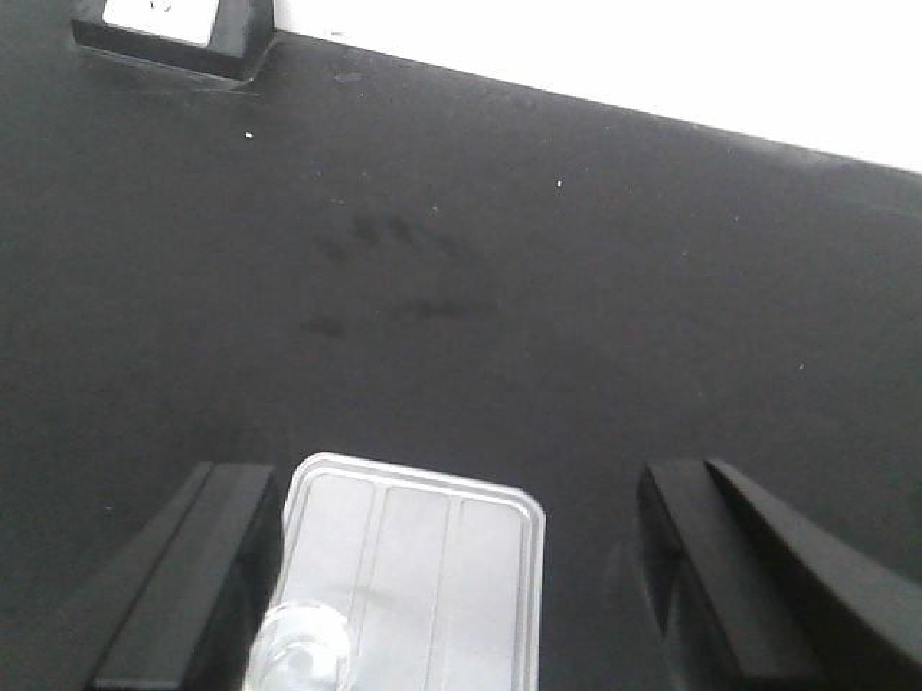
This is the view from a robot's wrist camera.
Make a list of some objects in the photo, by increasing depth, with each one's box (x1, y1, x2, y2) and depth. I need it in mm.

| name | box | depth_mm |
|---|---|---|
| clear plastic cup | [243, 602, 352, 691] | 360 |
| white divided tray | [272, 453, 545, 691] | 393 |

